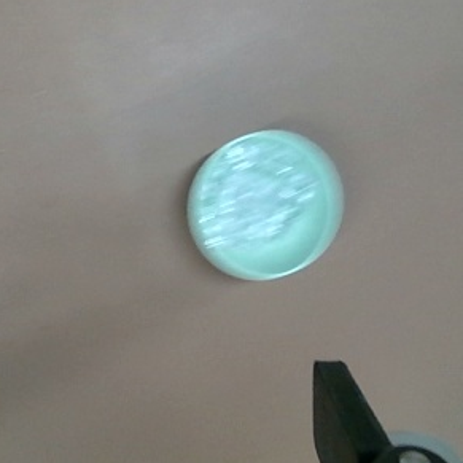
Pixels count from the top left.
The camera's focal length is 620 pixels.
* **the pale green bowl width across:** 14 centimetres
